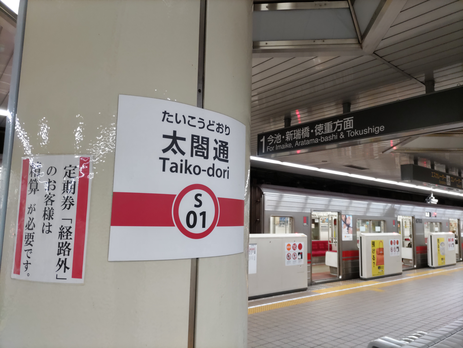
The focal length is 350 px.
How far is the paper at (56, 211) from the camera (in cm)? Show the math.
Opposite edges: (56, 154), (47, 281)
Real size ≈ 30.5 cm
Size in the image = √((56 − 47)² + (281 − 154)²) = 127 px
Distance from the camera = focal length × real size / size in the image = 350 × 30.5 / 127 = 84.1 cm
